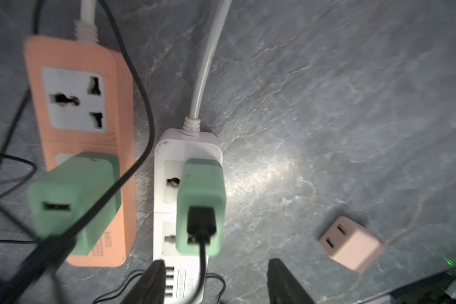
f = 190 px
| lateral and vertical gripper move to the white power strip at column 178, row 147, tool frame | Left by 0.9 inches and up by 1.5 inches |
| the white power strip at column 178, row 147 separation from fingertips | 2.9 inches |
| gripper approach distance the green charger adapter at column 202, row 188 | 0.8 inches |
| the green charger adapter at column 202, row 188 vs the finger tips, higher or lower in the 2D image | Higher |
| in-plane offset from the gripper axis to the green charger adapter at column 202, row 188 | Left by 0.2 inches and up by 1.3 inches |
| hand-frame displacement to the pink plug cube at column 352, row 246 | Right by 5.4 inches, down by 2.5 inches and forward by 2.7 inches |
